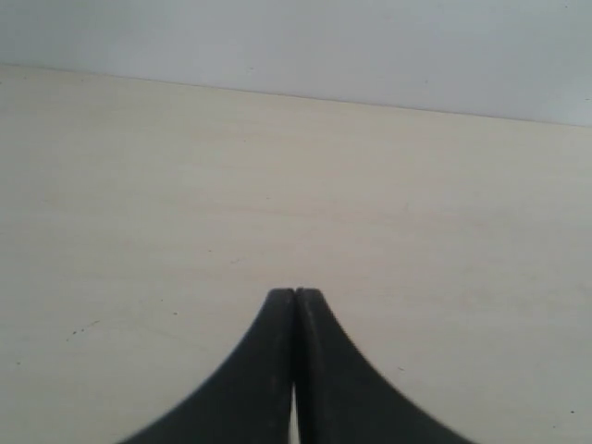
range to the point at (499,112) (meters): 0.684
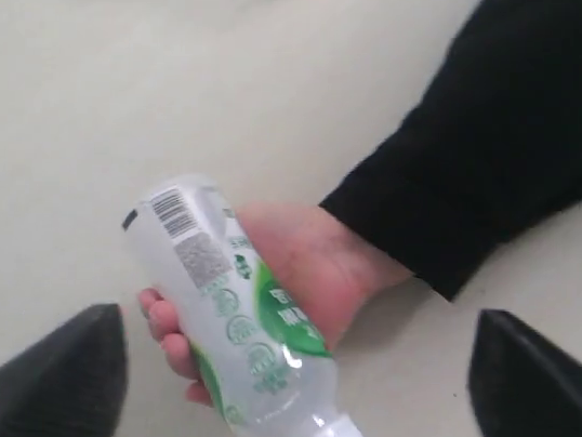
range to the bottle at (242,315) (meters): 0.219
